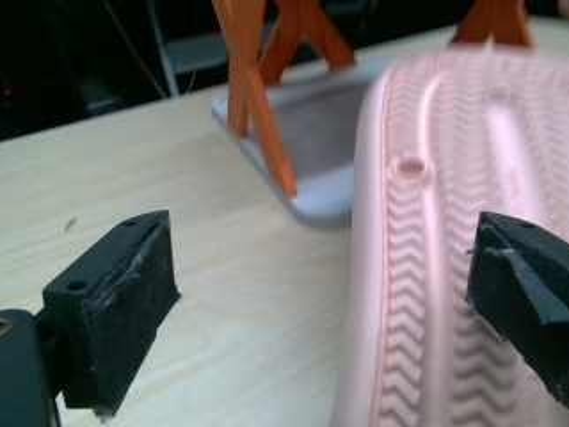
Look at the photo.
is point (326, 264) closer than 3.5 in to the camera
Yes or no?
No
How far away does point (413, 353) sit from the point where this was shot?
About 4.4 in
Can you tell how far point (64, 257) is from the camera?
About 10.0 in
Relative to point (96, 260), how far back does point (169, 207) sit?
About 8.3 in
I want to know how far point (79, 249) is from the camera.
About 10.2 in
How far away does point (281, 177) sit from the point where this was shot?
About 10.1 in
Give me the direct distance from point (326, 264) to point (413, 353).
About 4.3 in
